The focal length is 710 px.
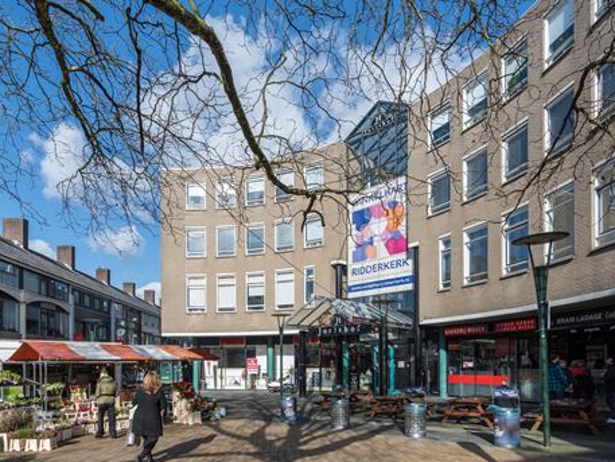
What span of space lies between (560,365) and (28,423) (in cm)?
1253

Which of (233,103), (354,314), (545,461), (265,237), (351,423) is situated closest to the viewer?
(233,103)

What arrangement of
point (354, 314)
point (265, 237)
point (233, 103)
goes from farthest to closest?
point (265, 237) → point (354, 314) → point (233, 103)

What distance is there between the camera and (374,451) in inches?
501

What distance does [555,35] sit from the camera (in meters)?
21.0

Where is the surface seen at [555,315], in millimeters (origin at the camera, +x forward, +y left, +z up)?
(21369, -7141, -2451)

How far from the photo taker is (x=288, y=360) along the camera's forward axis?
124ft

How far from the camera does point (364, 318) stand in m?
23.9

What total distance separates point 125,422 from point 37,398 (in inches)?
92.0

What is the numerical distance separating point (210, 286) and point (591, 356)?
21.5 meters

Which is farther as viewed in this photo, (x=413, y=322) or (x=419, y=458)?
(x=413, y=322)

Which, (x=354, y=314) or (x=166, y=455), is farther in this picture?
(x=354, y=314)

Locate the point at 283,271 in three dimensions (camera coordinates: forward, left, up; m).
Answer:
(36.64, 1.28, -2.08)

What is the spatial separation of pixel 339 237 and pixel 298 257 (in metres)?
3.26

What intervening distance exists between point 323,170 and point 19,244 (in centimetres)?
4836

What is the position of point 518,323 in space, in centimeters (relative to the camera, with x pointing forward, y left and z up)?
(2278, -652, -288)

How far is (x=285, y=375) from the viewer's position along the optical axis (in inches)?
1446

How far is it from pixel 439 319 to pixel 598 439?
42.3 feet

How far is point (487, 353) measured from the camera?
25.6 m

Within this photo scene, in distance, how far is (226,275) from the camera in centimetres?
3754

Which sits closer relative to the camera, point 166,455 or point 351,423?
point 166,455

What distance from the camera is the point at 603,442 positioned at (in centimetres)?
1381

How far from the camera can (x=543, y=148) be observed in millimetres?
20638
